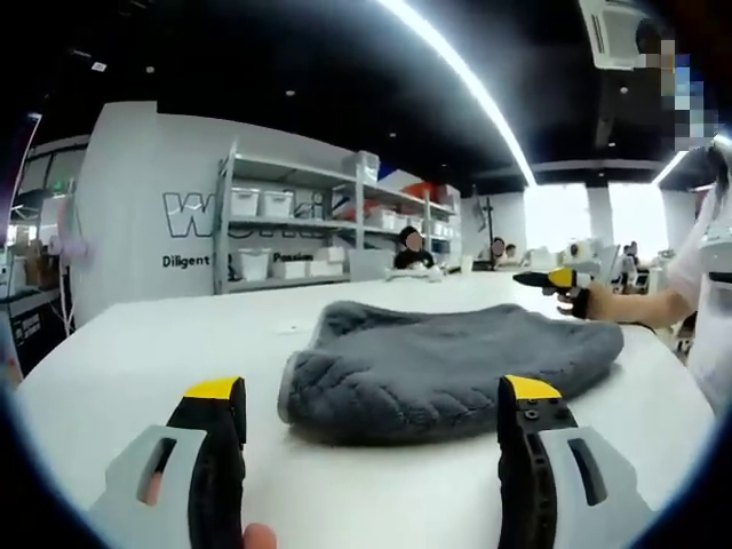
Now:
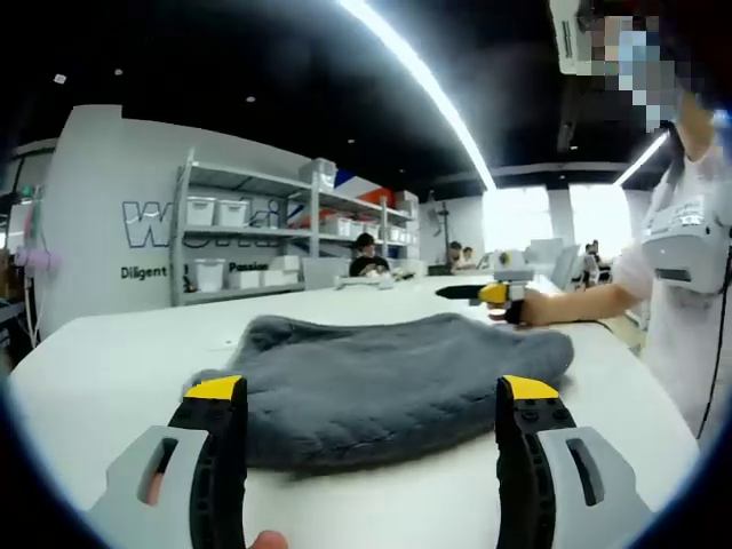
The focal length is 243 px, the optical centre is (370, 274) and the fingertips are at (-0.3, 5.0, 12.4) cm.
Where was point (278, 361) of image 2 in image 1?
[356, 345]
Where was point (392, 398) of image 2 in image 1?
[462, 381]
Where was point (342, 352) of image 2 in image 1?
[414, 338]
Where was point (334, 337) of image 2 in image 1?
[406, 324]
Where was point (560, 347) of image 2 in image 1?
[611, 338]
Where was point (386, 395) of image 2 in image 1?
[456, 377]
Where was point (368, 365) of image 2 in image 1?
[439, 350]
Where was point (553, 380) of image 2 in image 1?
[603, 367]
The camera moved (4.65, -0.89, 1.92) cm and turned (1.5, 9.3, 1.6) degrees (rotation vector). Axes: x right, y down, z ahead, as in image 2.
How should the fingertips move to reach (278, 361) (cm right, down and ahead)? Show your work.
Same point in image 1: (356, 345)
Lens distortion: too large to triangulate
Depth ≈ 22.8 cm
Right of the camera ≈ -9.6 cm
Down from the camera ≈ 9.1 cm
From the fingertips = (right, down, depth) − fingertips = (-9.6, 9.1, 22.8) − (-0.3, 5.0, 12.4) = (-9.3, 4.1, 10.4) cm
Between the fingers? no
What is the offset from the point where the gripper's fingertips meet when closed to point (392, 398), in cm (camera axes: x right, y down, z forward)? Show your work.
Same point in image 1: (462, 381)
Lens distortion: too large to triangulate
Depth ≈ 15.7 cm
Right of the camera ≈ 1.6 cm
Down from the camera ≈ 8.9 cm
From the fingertips = (right, down, depth) − fingertips = (1.6, 8.9, 15.7) − (-0.3, 5.0, 12.4) = (1.9, 3.9, 3.3) cm
Between the fingers? no
